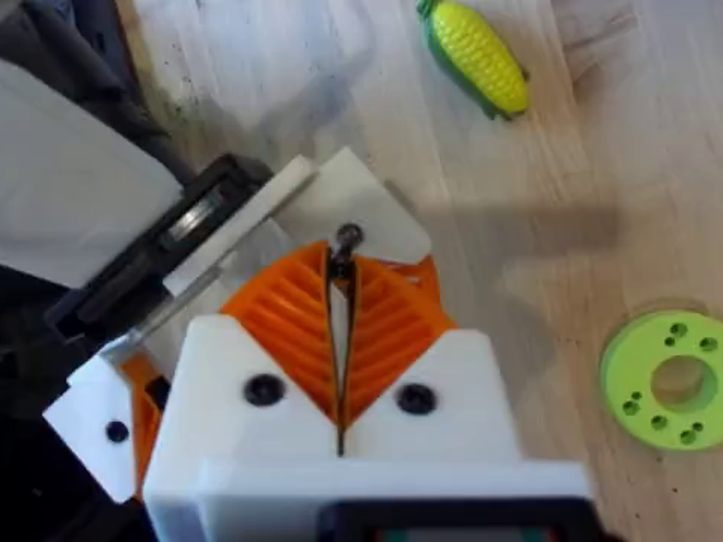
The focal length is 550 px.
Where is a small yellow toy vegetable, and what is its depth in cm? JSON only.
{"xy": [464, 44], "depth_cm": 34.7}
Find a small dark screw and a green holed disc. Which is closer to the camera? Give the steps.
Small dark screw: pixel (414, 396), depth ≈ 13.6 cm
Green holed disc: pixel (689, 420), depth ≈ 35.1 cm
Depths: 13.6 < 35.1
Closer: small dark screw
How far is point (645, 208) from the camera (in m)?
0.364
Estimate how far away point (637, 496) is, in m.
0.379
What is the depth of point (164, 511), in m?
0.118
